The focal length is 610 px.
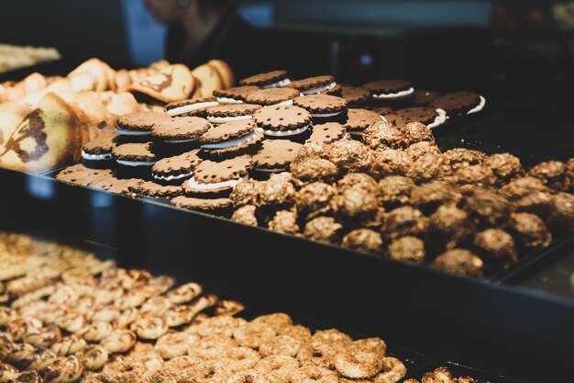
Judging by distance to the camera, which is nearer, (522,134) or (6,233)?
(522,134)

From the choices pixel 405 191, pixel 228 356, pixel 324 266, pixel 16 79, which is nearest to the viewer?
pixel 324 266

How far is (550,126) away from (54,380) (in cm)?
182

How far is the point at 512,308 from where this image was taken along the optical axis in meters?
0.92

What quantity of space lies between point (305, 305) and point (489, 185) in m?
0.78

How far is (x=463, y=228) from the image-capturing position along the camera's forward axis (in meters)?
1.21

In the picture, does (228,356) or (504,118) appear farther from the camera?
(504,118)

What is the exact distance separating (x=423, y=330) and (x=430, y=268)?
2.58 feet

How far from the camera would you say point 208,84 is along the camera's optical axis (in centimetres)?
265

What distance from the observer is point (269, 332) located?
6.40 feet

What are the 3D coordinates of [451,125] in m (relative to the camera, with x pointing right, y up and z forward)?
(0.58, 0.23, 2.16)

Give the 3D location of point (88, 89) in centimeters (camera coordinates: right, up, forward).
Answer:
(-85, 43, 262)

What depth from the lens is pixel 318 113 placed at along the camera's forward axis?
2.06 meters

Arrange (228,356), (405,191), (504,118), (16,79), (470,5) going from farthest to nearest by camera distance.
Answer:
(470,5)
(16,79)
(504,118)
(228,356)
(405,191)

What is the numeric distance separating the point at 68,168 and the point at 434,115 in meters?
1.26

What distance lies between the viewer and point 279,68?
9.01ft

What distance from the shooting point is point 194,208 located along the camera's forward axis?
1572mm

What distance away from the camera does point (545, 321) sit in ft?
2.93

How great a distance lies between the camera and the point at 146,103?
2459mm

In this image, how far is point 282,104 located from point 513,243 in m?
1.11

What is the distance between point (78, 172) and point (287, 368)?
905mm

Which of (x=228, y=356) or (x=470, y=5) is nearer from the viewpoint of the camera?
(x=228, y=356)

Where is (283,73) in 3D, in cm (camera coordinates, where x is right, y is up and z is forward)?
(-1, 48, 249)
